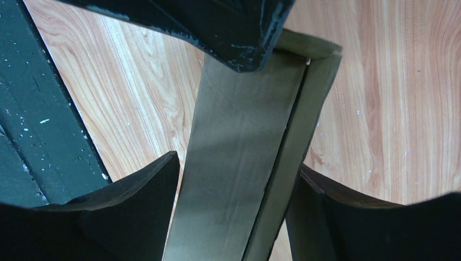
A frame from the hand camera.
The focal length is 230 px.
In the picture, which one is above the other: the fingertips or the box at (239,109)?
the box at (239,109)
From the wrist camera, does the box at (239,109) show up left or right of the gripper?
right
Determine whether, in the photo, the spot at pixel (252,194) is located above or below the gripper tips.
below
